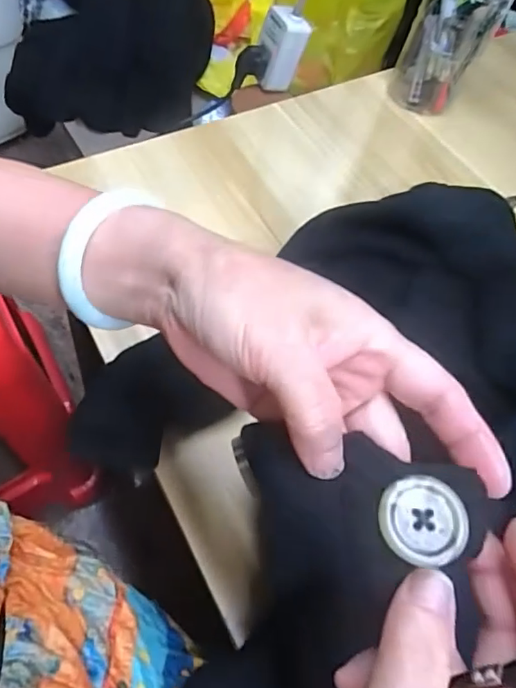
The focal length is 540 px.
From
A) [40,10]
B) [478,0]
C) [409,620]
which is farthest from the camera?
[40,10]

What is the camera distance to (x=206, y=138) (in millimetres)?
569

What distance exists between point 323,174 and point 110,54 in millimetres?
500

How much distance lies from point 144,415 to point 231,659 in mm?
162

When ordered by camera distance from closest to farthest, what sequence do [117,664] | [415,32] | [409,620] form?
[409,620] → [117,664] → [415,32]

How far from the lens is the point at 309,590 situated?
0.36 meters

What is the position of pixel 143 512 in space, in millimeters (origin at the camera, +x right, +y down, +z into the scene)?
(-226, 315, 1053)

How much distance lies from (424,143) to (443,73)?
0.08 meters

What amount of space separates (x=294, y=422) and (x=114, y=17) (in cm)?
88.4

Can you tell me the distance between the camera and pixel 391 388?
0.687 feet

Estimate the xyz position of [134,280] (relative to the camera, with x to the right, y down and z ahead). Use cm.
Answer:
(-5.5, -2.9, 22.8)

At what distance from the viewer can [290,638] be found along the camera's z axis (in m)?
0.35

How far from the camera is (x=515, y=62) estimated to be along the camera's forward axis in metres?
0.72

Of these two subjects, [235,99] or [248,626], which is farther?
[235,99]

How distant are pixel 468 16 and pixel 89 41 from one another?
595mm

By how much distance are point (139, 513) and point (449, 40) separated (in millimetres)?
920

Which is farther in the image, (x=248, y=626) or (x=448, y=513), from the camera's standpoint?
(x=248, y=626)

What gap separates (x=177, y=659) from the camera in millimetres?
496

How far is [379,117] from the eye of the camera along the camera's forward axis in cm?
60.9

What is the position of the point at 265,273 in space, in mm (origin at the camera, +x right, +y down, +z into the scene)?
(2, -27, 197)

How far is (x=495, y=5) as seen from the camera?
1.761 feet

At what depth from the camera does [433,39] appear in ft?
1.84

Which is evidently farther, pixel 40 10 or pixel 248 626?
pixel 40 10
